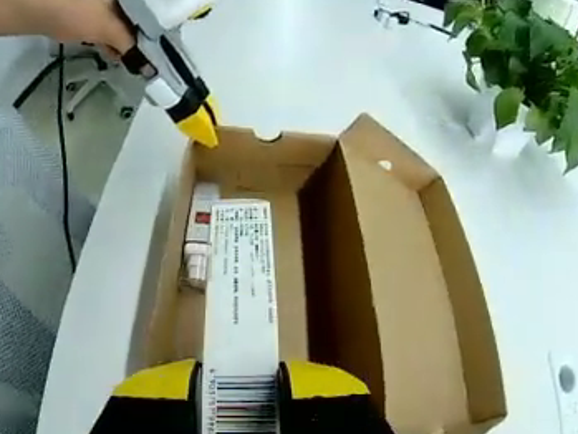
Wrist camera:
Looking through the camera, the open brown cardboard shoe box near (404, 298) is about 28cm away.
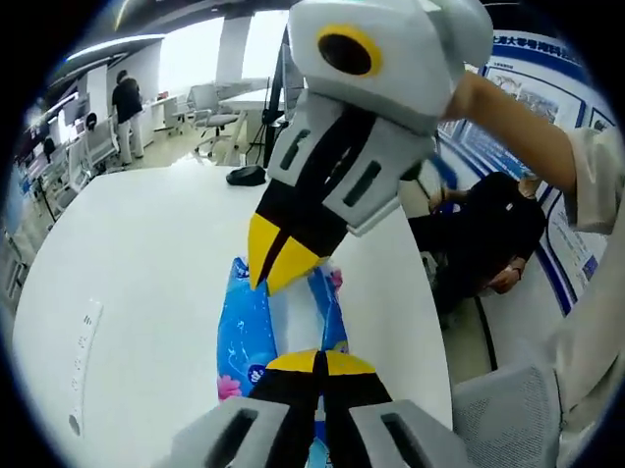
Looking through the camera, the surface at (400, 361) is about 22cm away.
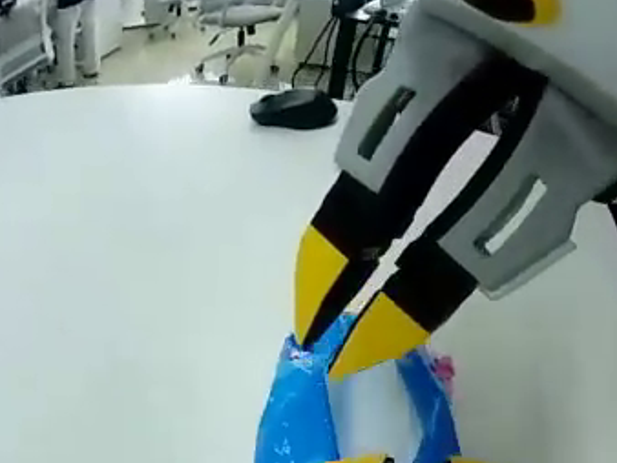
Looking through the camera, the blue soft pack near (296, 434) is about 14cm away.
